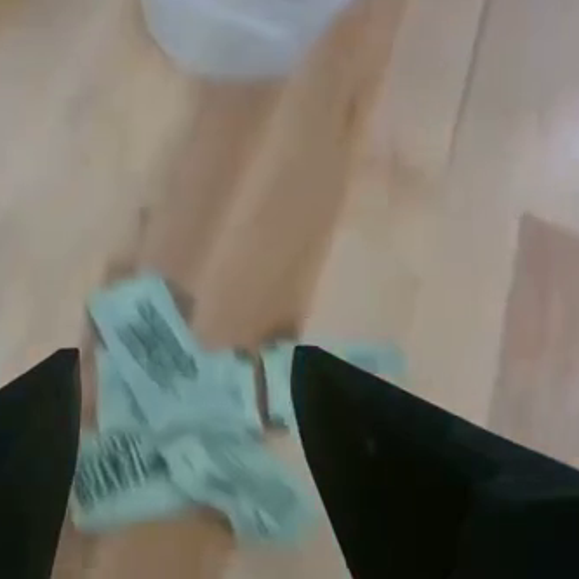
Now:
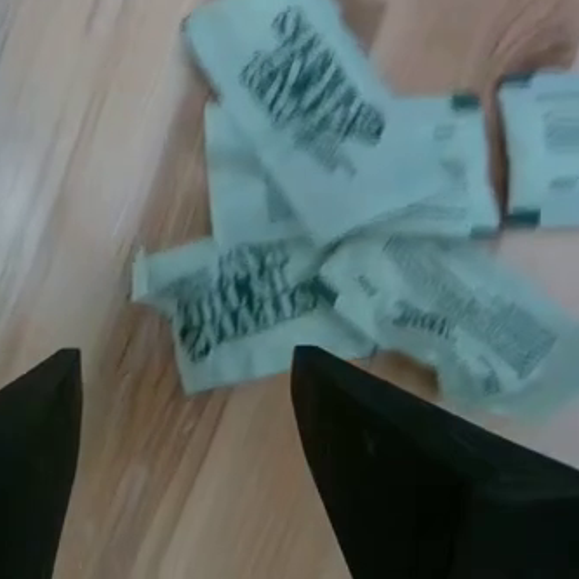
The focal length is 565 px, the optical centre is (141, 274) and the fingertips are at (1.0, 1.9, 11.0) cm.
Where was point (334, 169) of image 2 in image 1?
[168, 391]
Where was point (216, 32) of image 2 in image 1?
[106, 310]
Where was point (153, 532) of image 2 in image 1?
out of view
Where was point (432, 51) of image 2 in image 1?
[222, 325]
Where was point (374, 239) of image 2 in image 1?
[192, 433]
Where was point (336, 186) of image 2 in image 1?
[169, 401]
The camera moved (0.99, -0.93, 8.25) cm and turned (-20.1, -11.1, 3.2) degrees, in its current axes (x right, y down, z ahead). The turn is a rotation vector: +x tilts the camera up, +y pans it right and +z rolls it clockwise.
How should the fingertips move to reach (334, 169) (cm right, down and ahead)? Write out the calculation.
In image 1: (168, 391)
Lens distortion: small
Without the rotation = (168, 391) rotated by (20.1, 11.1, -3.2) degrees = (281, 186)
Parallax in x = 281 - 334 = -53 px
Pixels from centre = 281 - 141 = 140 px
Depth = (focal length × move right - pixels from centre × move ahead) / parallax = (565 × 0.99 - 140 × 8.25) / (-53) = (559.35 - 1155) / (-53) = -595.65 / (-53) = 11.2 cm
Right of the camera = (x - centre x) × depth / focal length = (334 - 141) × 11.2 / 565 = 3.8 cm
Down from the camera = (y - centre y) × depth / focal length = (169 - 274) × 11.2 / 565 = -2.1 cm
From the fingertips = (right, down, depth) - fingertips = (3.8, -2.1, 11.2) - (1.0, 1.9, 11.0) = (2.8, -4.0, 0.2) cm
Would the fingertips close on that exact spot? no
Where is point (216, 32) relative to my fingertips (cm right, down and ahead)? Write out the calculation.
In image 1: (106, 310)
Lens distortion: small
Without the rotation = (106, 310) rotated by (20.1, 11.1, -3.2) degrees = (214, 105)
Parallax in y = 105 - 32 = 73 px
Pixels from centre = 105 - 274 = -169 px
Depth = (focal length × move down - pixels from centre × move ahead) / parallax = (565 × (-0.93) - (-169) × 8.25) / 73 = (-525.45 - (-1394.25)) / 73 = 868.8 / 73 = 11.9 cm
Right of the camera = (x - centre x) × depth / focal length = (216 - 141) × 11.9 / 565 = 1.6 cm
Down from the camera = (y - centre y) × depth / focal length = (32 - 274) × 11.9 / 565 = -5.1 cm
From the fingertips = (right, down, depth) - fingertips = (1.6, -5.1, 11.9) - (1.0, 1.9, 11.0) = (0.6, -7.0, 0.9) cm
Would the fingertips close on that exact spot? no
